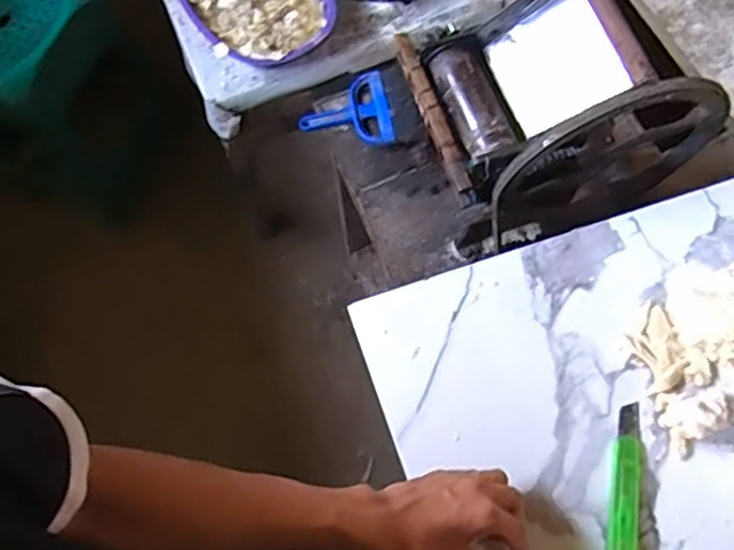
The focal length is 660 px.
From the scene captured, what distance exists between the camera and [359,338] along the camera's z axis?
671 millimetres

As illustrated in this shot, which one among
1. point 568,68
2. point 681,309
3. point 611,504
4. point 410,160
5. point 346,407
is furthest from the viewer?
point 346,407

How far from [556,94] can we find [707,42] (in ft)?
1.349

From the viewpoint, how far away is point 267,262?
63.37 inches

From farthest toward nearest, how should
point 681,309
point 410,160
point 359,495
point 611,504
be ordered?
1. point 410,160
2. point 681,309
3. point 611,504
4. point 359,495

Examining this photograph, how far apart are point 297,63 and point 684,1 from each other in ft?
2.129

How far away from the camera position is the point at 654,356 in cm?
65.5

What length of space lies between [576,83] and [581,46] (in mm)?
46

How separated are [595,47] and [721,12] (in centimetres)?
44.5

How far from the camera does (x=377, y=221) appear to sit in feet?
3.185

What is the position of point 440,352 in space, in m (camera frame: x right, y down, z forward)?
(0.073, 0.077, 0.667)

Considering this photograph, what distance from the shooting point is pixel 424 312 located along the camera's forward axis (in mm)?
682

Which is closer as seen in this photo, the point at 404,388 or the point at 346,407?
the point at 404,388

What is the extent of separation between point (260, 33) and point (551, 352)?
2.296 feet

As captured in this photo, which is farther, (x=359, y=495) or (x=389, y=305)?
(x=389, y=305)

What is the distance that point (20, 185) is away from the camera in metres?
1.659

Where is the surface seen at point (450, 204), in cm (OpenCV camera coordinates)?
(12.2, -10.5, 97.1)

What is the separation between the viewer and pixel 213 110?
108.3 centimetres

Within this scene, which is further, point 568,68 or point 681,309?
point 568,68

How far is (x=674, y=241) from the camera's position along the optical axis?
0.707m

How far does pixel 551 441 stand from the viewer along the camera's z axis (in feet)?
2.069

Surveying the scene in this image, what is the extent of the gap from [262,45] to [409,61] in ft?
1.107

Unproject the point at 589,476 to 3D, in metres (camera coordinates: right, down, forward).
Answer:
(0.201, 0.182, 0.616)
